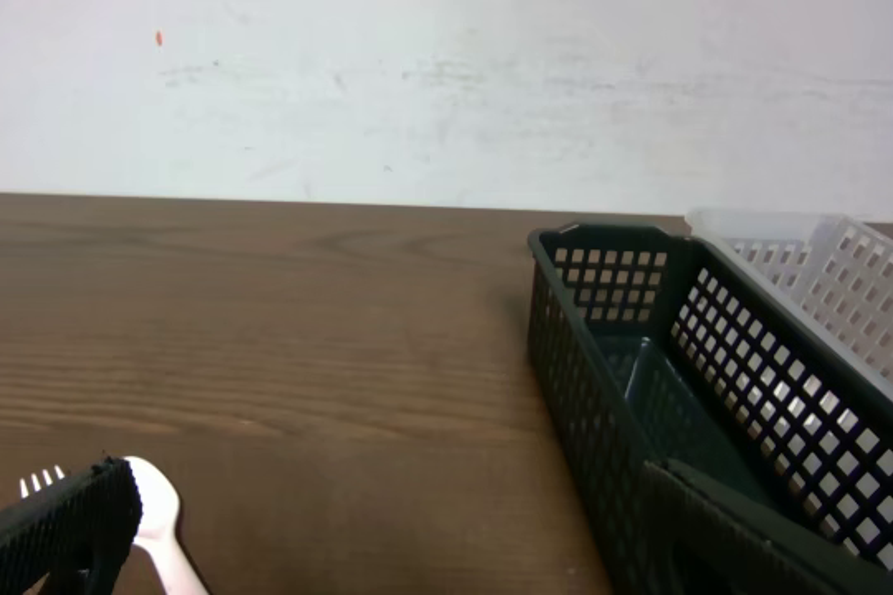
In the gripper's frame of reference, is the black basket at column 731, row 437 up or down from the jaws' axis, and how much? down by 145 millimeters
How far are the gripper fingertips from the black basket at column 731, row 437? approx 314 millimeters
